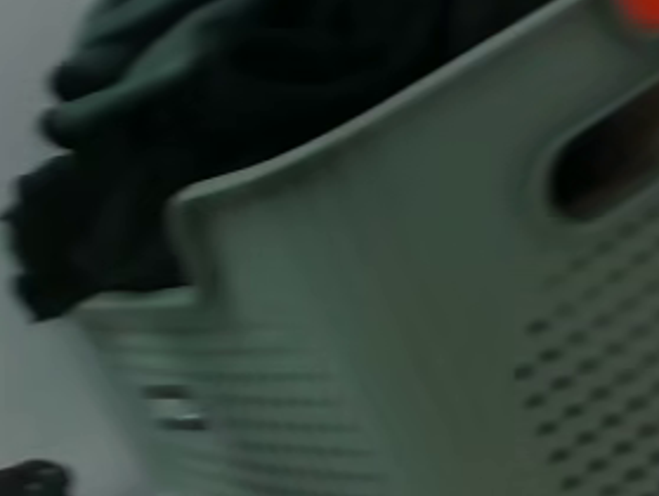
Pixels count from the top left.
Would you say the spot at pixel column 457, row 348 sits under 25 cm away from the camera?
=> no
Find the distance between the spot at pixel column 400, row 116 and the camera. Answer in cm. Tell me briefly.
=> Approximately 42.9 cm.
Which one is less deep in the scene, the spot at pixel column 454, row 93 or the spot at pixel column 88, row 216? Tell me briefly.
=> The spot at pixel column 454, row 93 is closer.
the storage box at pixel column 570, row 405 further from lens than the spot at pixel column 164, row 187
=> no
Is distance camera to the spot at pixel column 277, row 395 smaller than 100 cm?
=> yes
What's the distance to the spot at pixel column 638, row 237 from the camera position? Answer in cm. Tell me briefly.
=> Its depth is about 47.4 cm.
